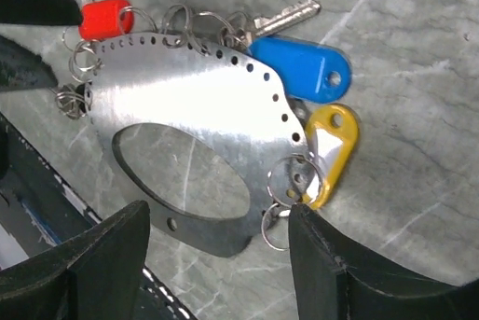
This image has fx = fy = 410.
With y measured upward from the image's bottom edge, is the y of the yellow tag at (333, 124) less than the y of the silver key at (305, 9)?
Yes.
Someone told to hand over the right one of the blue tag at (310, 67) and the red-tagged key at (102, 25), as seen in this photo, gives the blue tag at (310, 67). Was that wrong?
No.
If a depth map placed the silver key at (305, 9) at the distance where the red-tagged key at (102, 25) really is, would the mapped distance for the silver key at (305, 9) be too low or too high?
Too high.
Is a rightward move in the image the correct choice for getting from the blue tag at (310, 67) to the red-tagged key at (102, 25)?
No.
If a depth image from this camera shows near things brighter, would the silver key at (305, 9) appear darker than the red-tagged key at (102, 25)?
No.
